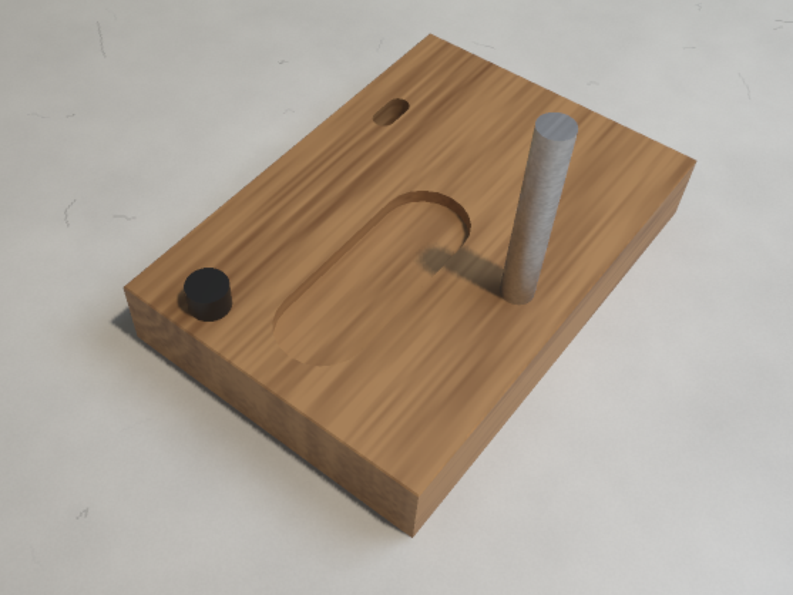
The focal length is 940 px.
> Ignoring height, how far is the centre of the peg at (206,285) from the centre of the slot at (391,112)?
10.4 cm.
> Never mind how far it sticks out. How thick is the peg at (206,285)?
1.4 cm.
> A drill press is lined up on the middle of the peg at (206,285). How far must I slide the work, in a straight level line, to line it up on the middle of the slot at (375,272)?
5.2 cm.
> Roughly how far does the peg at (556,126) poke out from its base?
6.6 cm.
